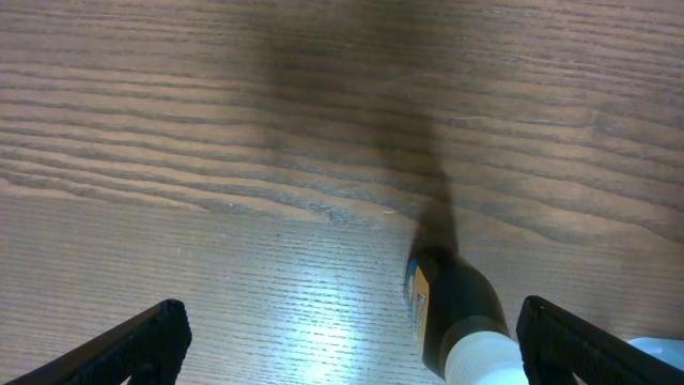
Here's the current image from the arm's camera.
### How long is a straight line from the fingertips to the white cap?
A. 25 mm
B. 6 mm
C. 13 mm
D. 48 mm
D. 48 mm

